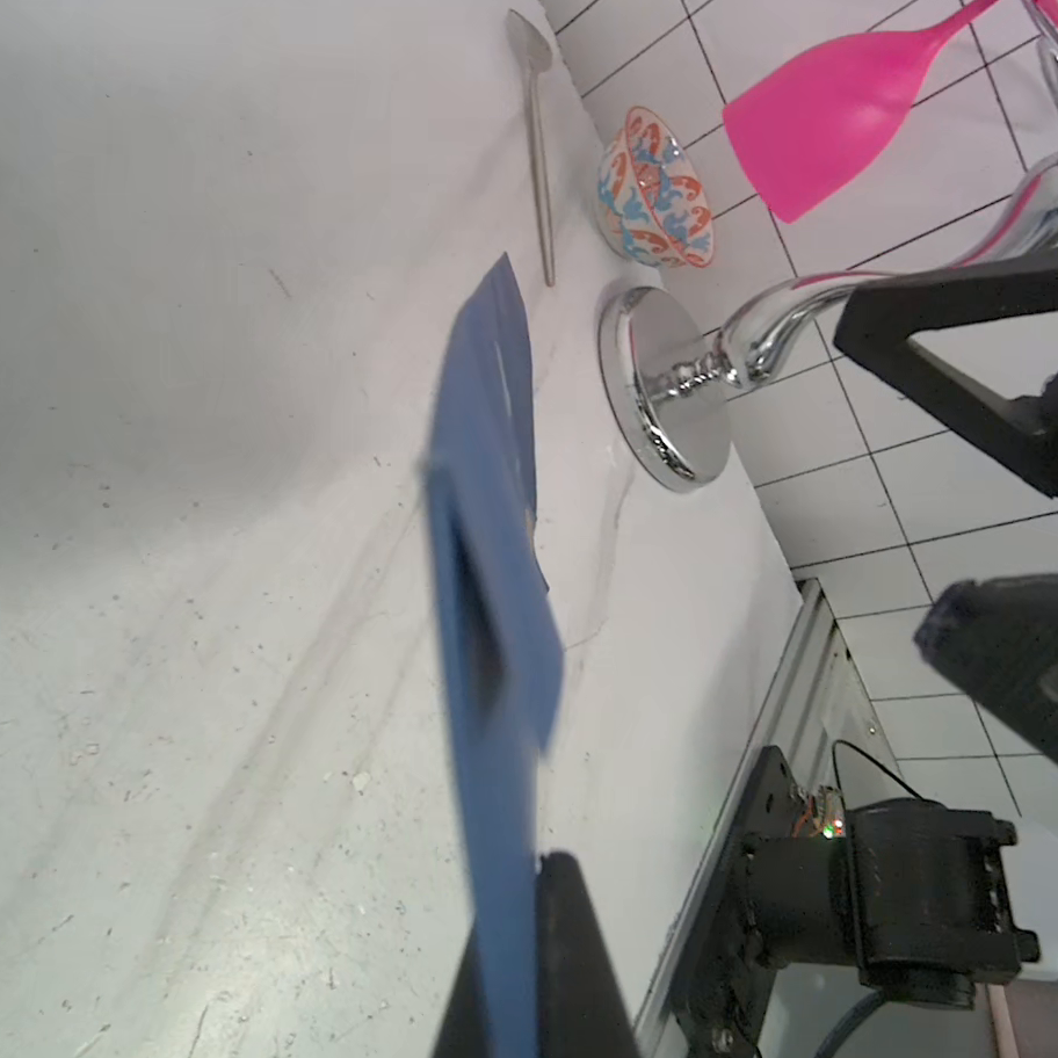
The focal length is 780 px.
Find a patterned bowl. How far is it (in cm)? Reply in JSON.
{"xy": [654, 218], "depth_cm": 55.1}
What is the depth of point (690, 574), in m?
0.551
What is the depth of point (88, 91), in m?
0.300
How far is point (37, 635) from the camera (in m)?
0.236
